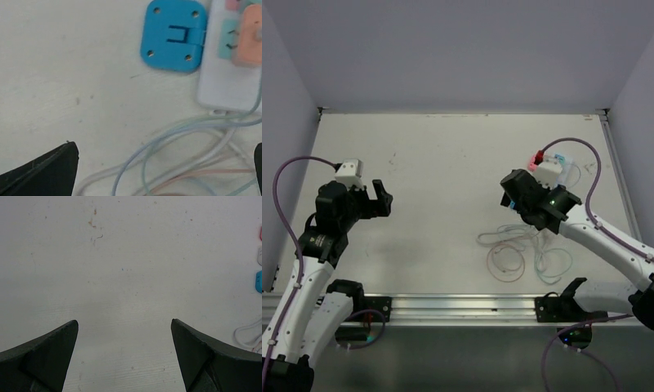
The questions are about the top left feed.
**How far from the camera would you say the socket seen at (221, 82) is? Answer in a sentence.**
The distance between the lens and the socket seen at (221, 82) is 284 millimeters.

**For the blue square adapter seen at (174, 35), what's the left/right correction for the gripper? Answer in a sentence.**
The left/right gap between the gripper fingers and the blue square adapter seen at (174, 35) measures 6 millimeters to the right.

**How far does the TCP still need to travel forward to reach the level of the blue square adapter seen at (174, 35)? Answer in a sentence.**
In the gripper's forward direction, the gap from the tips to the blue square adapter seen at (174, 35) measures 152 millimeters.

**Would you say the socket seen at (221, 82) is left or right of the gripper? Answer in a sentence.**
In this image, the socket seen at (221, 82) sits on the gripper's right.

